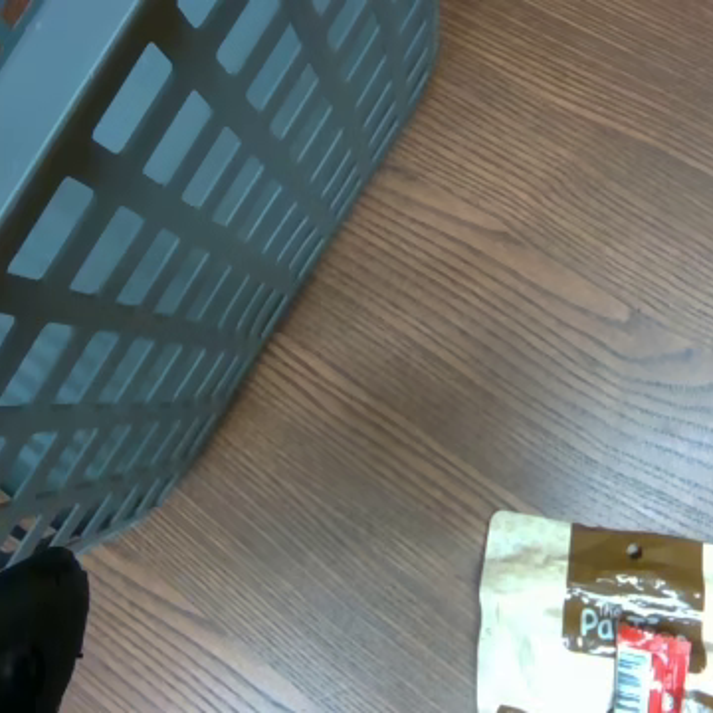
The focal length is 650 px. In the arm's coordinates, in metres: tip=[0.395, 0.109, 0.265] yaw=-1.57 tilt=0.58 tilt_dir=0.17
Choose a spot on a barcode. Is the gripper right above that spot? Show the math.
Barcode: at (634, 670)
Going straight down, the gripper lands at: (468, 473)
Error right in the picture: about 0.083 m
Error up in the picture: about -0.092 m
Picture right, in the arm's axes = (cos(yaw), sin(yaw)) = (cos(-1.57), sin(-1.57)) = (0.001, -1.000)
Picture up, in the arm's axes = (-sin(yaw), cos(yaw)) = (1.000, 0.001)
Move = error right * picture right + error up * picture up = 0.083 * (0.001, -1.000) + (-0.092) * (1.000, 0.001) = (-0.092, -0.083) m
Goal = tip + move = (0.395, 0.109) + (-0.092, -0.083) = (0.303, 0.026) m
Length of the move = sqrt((-0.092)^2 + (-0.083)^2) = 0.124 m
Lined up (within 0.02 m)? 0.124 >= 0.02, so no
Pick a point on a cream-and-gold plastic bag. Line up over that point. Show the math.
Cream-and-gold plastic bag: at (577, 577)
Going straight down, the gripper lands at: (468, 473)
Error right in the picture: about 0.058 m
Error up in the picture: about -0.052 m
Picture right, in the arm's axes = (cos(yaw), sin(yaw)) = (cos(-1.57), sin(-1.57)) = (0.001, -1.000)
Picture up, in the arm's axes = (-sin(yaw), cos(yaw)) = (1.000, 0.001)
Move = error right * picture right + error up * picture up = 0.058 * (0.001, -1.000) + (-0.052) * (1.000, 0.001) = (-0.052, -0.058) m
Goal = tip + move = (0.395, 0.109) + (-0.052, -0.058) = (0.343, 0.051) m
Length of the move = sqrt((-0.052)^2 + (-0.058)^2) = 0.078 m
Already lined up (within 0.02 m)? 0.078 >= 0.02, so no
